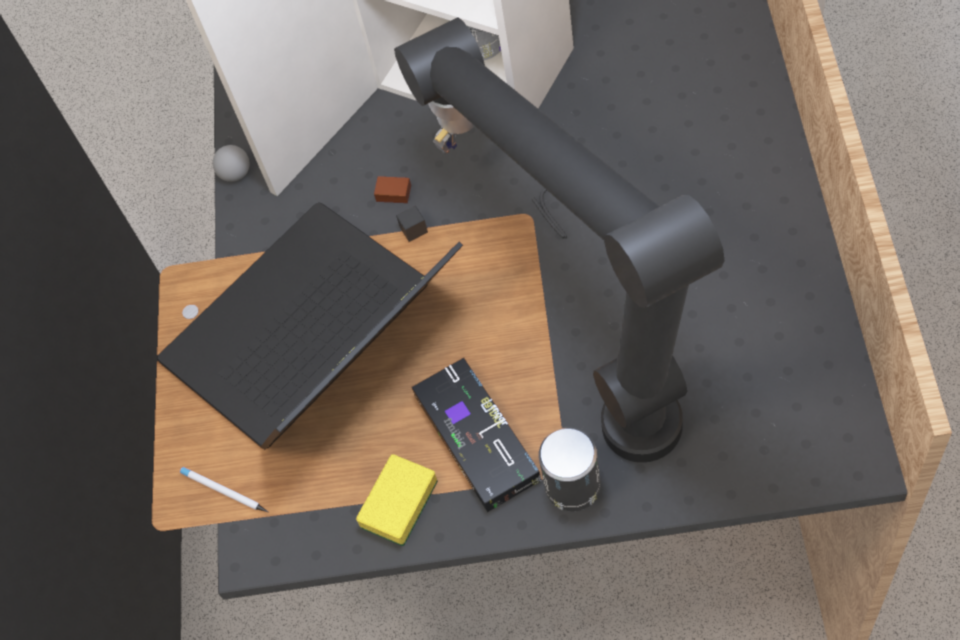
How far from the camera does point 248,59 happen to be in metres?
1.909

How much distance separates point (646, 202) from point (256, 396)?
2.515 ft

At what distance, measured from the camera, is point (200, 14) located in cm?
178.3

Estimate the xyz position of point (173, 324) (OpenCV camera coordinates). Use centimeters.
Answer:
(-45.5, 0.7, 204.1)

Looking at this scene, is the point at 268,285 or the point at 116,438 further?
the point at 116,438

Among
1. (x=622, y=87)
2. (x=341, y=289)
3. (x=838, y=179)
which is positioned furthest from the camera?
(x=622, y=87)

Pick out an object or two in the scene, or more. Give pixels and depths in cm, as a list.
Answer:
- block (392, 189): 208.8 cm

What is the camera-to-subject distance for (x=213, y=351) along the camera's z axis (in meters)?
1.994

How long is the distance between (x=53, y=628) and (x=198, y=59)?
180.9 cm

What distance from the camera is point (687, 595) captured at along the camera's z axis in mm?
2666

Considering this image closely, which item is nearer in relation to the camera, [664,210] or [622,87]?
[664,210]

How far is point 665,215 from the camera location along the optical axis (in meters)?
1.355

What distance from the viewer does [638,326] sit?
59.12 inches

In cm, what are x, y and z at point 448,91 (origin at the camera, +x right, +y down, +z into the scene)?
(-3.9, -28.0, 168.4)

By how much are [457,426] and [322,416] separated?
0.203m

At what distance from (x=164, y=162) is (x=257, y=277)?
4.671ft

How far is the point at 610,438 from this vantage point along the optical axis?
1.826 metres

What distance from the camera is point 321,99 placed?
2.102m
